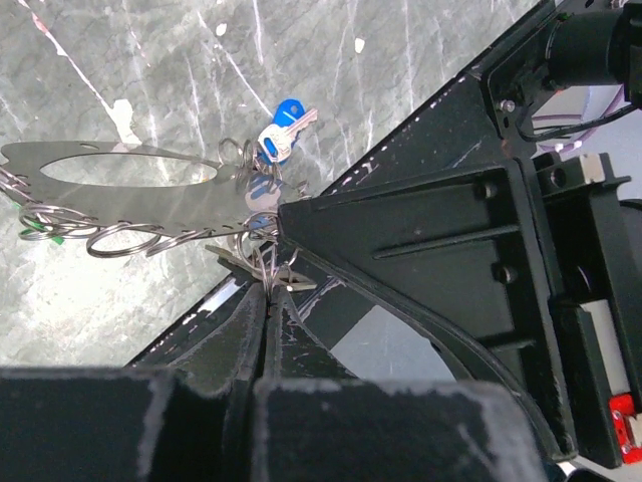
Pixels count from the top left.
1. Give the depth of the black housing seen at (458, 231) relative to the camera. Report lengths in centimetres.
15.6 centimeters
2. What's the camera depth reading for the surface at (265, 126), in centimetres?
29.5 centimeters
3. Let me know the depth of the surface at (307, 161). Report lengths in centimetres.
32.1 centimeters
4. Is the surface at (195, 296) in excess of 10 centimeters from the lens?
yes
